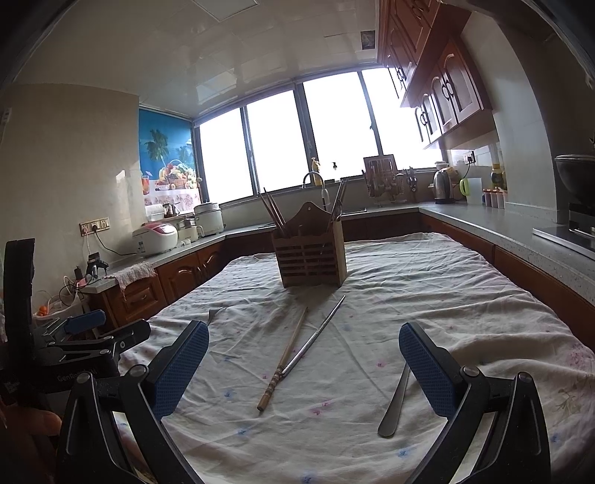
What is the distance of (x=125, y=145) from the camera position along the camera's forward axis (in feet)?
4.223

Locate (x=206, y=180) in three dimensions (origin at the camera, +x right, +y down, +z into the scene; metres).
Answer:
(-1.151, -0.901, 2.481)

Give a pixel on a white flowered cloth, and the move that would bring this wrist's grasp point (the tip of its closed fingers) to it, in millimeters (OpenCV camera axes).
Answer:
(446, 298), offset (238, 35, 194)

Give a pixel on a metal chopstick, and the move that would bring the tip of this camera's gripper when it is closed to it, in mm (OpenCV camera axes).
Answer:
(316,333), offset (19, 77, 191)

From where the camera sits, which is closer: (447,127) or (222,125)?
(447,127)

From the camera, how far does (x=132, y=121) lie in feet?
4.297

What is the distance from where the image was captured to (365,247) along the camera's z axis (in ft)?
2.373

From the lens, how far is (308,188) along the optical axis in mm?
2033

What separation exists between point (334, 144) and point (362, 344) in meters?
2.153

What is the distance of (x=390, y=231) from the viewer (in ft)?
4.600

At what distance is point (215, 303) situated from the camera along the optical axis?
0.489m

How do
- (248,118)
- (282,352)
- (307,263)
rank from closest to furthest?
(282,352)
(307,263)
(248,118)

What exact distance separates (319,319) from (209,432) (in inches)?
9.62

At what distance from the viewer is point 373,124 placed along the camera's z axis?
6.166 ft

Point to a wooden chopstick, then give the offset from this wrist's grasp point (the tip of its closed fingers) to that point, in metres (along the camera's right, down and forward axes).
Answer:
(284, 359), offset (-0.024, 0.097, 0.143)

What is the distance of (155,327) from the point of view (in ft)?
1.318

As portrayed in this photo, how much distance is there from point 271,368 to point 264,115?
253.9 centimetres

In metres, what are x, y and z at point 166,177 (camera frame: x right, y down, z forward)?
(-1.375, -0.787, 1.919)

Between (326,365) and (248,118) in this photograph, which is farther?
(248,118)

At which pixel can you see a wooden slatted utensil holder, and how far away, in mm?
(310, 257), 495 mm

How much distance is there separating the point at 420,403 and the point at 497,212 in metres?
0.969
